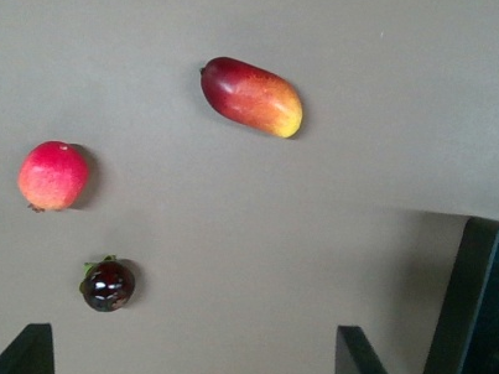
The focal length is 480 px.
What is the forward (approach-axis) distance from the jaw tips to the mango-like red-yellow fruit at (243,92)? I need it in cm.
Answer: Roughly 35.5 centimetres.
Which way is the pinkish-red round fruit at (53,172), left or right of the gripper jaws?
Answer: I'm going with left.
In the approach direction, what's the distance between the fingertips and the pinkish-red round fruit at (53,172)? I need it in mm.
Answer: The pinkish-red round fruit at (53,172): 373 millimetres.
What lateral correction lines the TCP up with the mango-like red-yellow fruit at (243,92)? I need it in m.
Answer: It's 0.030 metres to the right.
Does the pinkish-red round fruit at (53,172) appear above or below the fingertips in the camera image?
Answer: In the camera image, the pinkish-red round fruit at (53,172) is above the fingertips.
